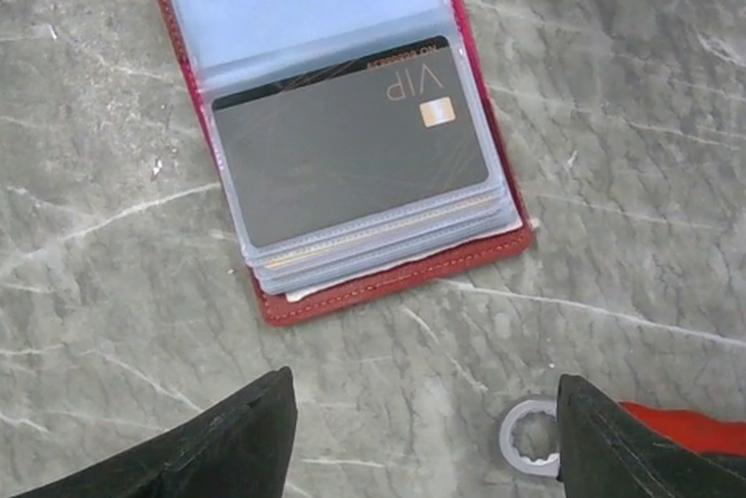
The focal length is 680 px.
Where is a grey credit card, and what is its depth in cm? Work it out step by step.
Location: (351, 145)
Edges: (230, 176), (467, 107)
Apparent size = √((467 - 230)² + (176 - 107)²) = 247 px
True size ≈ 8.5 cm
Depth = focal length · true size / apparent size = 680 · 8.5 / 247 = 23.4 cm
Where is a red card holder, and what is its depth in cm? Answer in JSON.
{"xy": [470, 255], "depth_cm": 25.1}
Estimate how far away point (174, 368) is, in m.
0.255
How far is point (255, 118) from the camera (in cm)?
23.1
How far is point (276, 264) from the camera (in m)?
0.233
